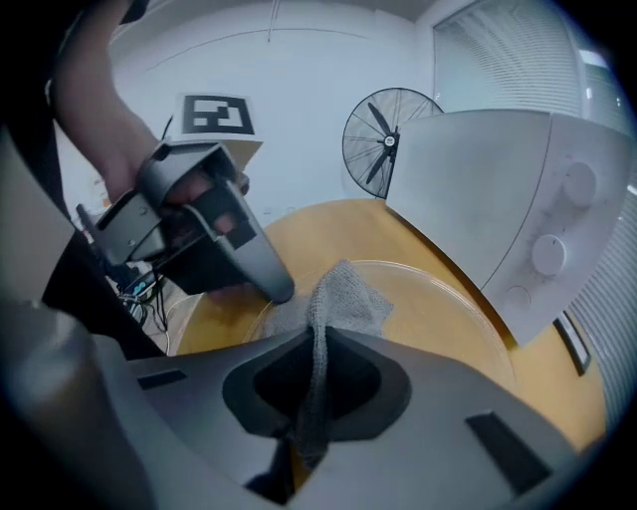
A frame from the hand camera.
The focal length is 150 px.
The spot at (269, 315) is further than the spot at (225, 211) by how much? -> 4.4 cm.
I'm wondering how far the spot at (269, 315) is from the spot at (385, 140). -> 114.8 cm.
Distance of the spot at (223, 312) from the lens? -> 13.1 cm.
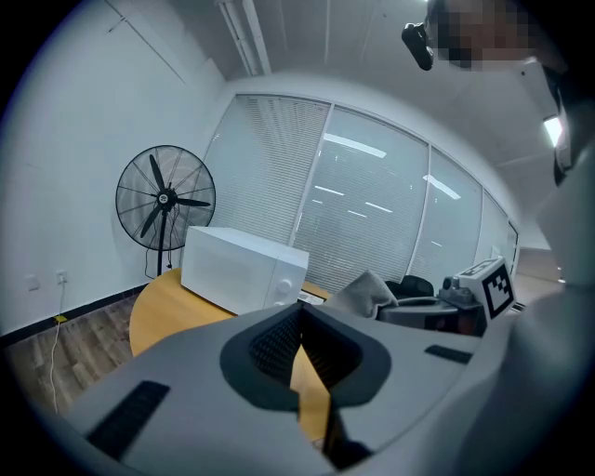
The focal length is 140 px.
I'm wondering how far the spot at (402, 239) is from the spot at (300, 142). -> 121.2 cm.
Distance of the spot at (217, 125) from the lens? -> 112.6 cm.
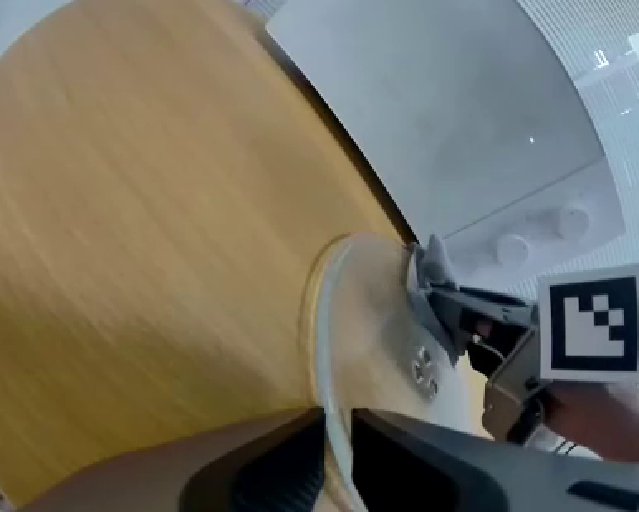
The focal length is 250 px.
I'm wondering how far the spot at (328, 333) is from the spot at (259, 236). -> 6.6 cm.
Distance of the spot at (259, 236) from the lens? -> 13.2 cm.
